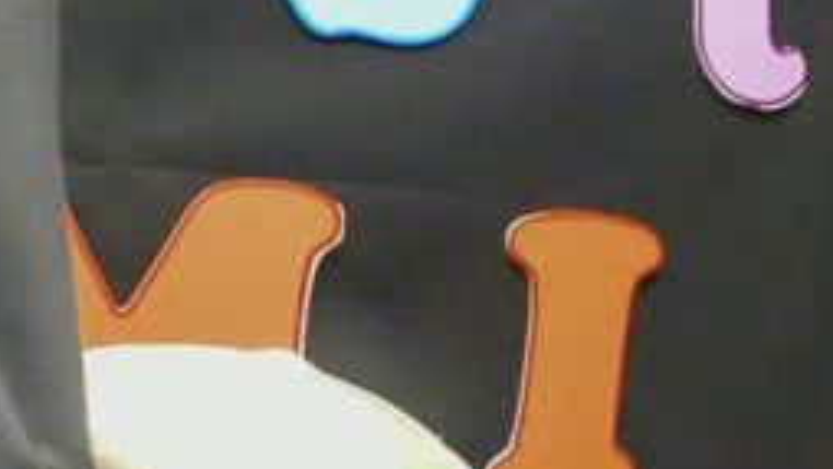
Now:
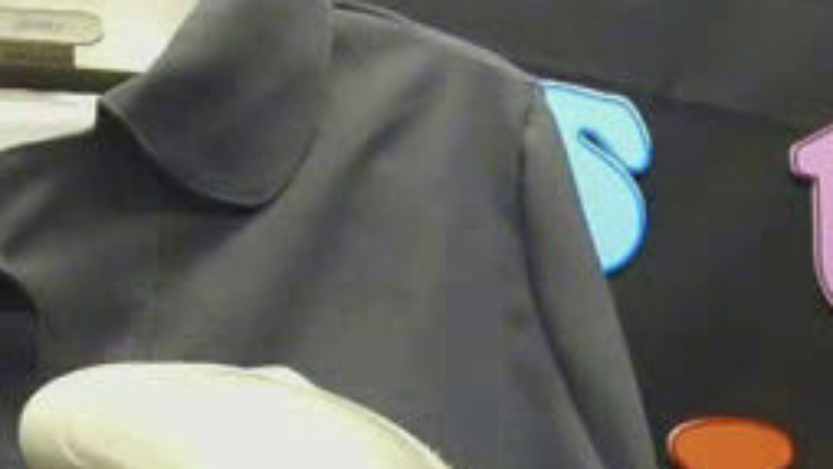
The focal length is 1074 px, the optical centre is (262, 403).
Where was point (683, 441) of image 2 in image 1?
[522, 238]
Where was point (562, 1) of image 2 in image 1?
out of view
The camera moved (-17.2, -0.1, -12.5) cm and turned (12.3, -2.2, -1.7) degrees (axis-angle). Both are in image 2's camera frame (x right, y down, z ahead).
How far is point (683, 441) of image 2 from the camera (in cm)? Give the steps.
Same point in image 1: (522, 238)
Lens distortion: too large to triangulate
Depth ≈ 107.5 cm
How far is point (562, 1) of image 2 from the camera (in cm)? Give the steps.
Same point in image 1: out of view, so can't triangulate
Depth ≈ 117.8 cm
